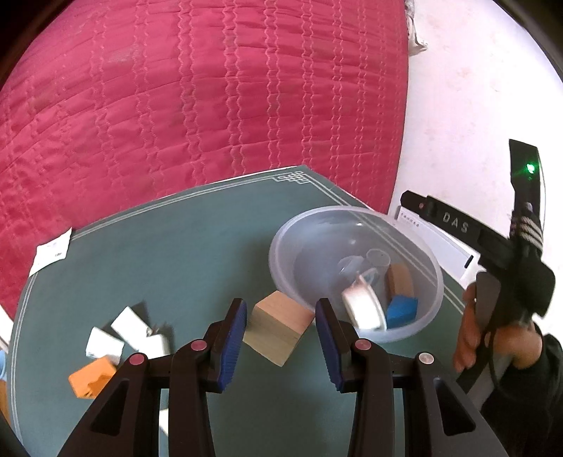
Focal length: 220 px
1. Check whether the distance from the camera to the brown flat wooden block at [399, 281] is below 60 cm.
yep
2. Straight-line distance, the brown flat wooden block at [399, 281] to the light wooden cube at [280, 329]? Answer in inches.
I'd say 7.9 in.
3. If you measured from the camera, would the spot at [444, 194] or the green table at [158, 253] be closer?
The green table at [158, 253], by the look of it.
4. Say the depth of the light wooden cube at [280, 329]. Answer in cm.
That's 10.5 cm.
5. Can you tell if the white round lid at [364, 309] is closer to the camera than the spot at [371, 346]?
nope
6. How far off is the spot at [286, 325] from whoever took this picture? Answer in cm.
Somewhere near 10.3 cm.
